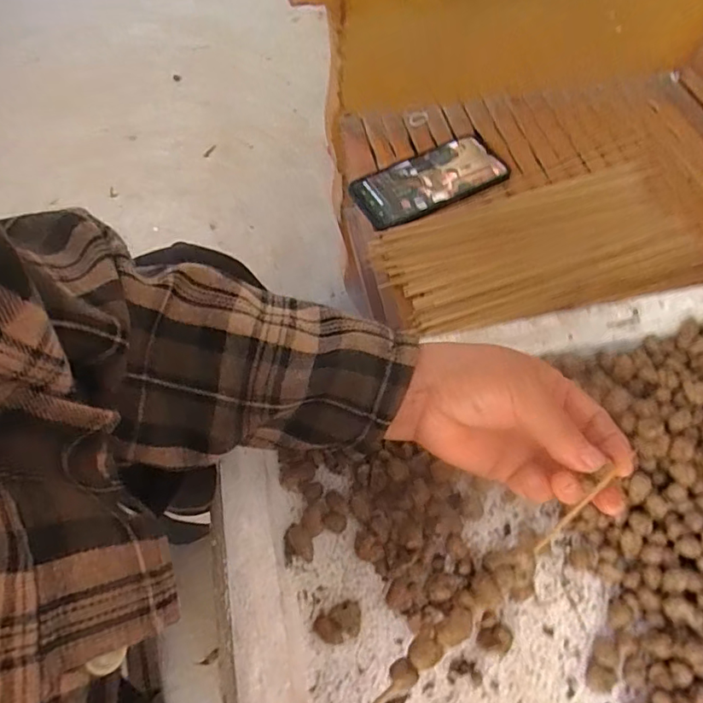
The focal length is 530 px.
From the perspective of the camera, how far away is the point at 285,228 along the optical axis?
1.04m

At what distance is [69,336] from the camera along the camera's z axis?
0.21 metres

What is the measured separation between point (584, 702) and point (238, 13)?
169.8cm

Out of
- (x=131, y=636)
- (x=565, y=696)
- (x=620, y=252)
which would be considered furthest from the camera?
(x=620, y=252)

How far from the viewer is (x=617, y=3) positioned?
0.58 meters

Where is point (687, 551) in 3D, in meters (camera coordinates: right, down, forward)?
(0.207, 0.124, 0.325)

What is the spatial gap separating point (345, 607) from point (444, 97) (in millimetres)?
574

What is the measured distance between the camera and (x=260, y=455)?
0.37 m

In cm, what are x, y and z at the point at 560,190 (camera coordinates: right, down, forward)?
(22.2, -17.1, 56.0)

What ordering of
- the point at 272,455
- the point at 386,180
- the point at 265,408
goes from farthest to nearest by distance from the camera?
the point at 386,180 > the point at 272,455 > the point at 265,408

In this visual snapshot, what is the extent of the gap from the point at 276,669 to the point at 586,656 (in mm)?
186

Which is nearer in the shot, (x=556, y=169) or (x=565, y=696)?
(x=565, y=696)

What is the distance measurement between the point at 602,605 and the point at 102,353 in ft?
1.08

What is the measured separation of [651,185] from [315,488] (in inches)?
18.81

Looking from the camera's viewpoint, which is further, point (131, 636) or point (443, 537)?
point (443, 537)

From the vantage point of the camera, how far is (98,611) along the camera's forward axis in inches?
6.84

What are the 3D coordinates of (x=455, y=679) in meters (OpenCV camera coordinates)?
(0.062, 0.196, 0.315)

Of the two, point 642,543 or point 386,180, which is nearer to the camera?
point 642,543

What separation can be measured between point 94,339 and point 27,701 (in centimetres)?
12.7

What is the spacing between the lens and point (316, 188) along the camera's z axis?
1063mm

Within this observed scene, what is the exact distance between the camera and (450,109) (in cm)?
64.7

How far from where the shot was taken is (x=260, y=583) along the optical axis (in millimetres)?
320

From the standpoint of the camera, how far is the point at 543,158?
23.29 inches
